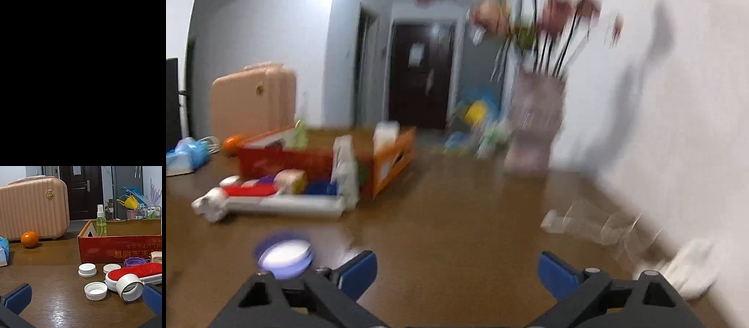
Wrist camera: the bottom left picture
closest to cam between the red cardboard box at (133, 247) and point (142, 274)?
Point (142, 274).
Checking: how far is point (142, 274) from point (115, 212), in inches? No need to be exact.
121 in.
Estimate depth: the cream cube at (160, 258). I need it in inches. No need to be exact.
14 in.
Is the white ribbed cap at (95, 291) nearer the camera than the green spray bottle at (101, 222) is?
Yes.
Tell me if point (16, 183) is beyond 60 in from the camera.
No.
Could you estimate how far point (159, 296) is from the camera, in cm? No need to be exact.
11 cm.
